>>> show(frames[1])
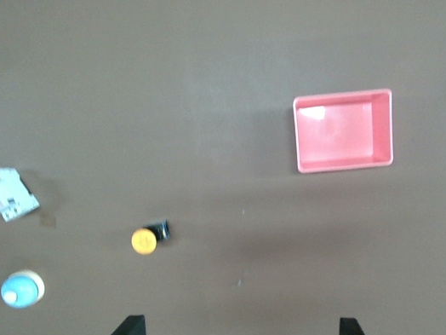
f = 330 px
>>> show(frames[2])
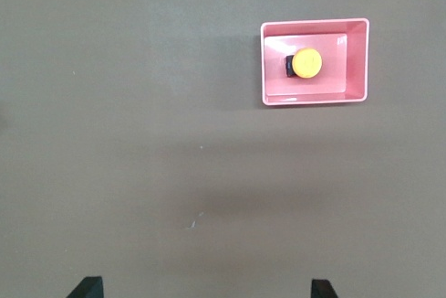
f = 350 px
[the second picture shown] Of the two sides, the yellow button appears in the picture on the right.
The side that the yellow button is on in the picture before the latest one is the left.
